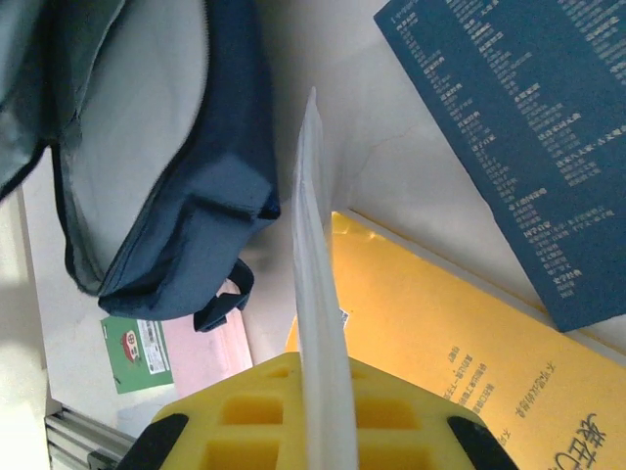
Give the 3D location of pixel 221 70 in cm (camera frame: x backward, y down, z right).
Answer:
(-21.3, -9.1, -5.0)

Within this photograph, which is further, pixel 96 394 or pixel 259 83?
pixel 96 394

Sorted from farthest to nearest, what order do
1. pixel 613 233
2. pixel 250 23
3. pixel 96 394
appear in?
pixel 96 394 → pixel 250 23 → pixel 613 233

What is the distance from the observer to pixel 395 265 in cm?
21.1

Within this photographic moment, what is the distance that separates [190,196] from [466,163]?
5.68 inches

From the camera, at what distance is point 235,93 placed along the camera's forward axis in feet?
0.70

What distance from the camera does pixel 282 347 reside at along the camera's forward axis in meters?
0.29

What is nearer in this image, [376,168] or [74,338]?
[376,168]

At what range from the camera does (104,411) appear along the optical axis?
0.53 meters

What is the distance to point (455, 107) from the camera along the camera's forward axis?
0.618 feet

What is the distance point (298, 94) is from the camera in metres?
0.26

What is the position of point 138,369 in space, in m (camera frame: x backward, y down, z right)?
(-0.416, 0.147, -0.188)

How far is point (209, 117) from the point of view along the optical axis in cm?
21.2

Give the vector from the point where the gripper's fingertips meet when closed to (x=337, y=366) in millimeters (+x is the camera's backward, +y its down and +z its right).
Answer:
(22, -9, 4)

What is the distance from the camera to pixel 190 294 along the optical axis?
0.792ft

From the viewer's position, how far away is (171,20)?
0.22m

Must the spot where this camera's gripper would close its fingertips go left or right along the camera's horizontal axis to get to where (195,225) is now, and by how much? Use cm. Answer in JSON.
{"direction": "left", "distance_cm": 6.7}

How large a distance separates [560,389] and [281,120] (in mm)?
227

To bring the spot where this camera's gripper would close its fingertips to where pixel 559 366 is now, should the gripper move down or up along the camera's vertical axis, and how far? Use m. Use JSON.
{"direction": "down", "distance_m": 0.024}

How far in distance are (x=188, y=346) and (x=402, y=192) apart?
8.71 inches

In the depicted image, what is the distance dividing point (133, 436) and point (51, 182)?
389 millimetres

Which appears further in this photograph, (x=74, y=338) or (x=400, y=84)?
(x=74, y=338)

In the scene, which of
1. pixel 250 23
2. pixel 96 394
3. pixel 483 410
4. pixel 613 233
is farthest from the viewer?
pixel 96 394

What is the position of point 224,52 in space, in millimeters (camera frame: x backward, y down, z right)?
(-213, -102, -48)

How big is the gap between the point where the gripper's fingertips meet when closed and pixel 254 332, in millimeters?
229

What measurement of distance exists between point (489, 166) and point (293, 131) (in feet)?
0.45
